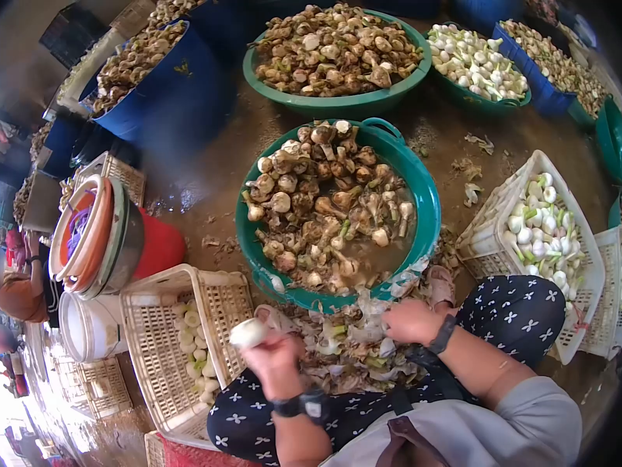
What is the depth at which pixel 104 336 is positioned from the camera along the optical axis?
1.982 ft

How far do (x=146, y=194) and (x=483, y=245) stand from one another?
1.394m

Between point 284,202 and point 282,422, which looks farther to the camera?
point 284,202

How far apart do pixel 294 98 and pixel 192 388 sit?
1.113 m

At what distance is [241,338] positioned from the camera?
36.7 cm

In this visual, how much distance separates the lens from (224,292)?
63.5cm

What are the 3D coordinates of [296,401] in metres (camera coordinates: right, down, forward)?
(-0.017, 0.259, 0.302)

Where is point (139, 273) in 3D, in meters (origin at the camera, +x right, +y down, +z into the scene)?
(-0.590, 0.138, 0.665)

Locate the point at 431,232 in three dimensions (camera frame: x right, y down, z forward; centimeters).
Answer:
(32.3, -0.2, 58.1)

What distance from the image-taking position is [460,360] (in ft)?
0.932

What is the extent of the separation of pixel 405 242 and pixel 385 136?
310mm

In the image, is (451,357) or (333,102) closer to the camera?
(451,357)

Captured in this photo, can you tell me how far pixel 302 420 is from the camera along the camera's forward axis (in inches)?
11.40

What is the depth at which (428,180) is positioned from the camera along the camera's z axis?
58.8cm

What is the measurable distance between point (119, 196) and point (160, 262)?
0.284m

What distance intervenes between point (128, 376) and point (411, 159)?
166.0 cm

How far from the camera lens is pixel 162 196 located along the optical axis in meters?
0.952

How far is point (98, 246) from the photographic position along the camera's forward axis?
0.404 m

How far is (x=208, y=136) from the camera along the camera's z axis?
3.167 ft

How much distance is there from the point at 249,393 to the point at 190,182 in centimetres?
86.6
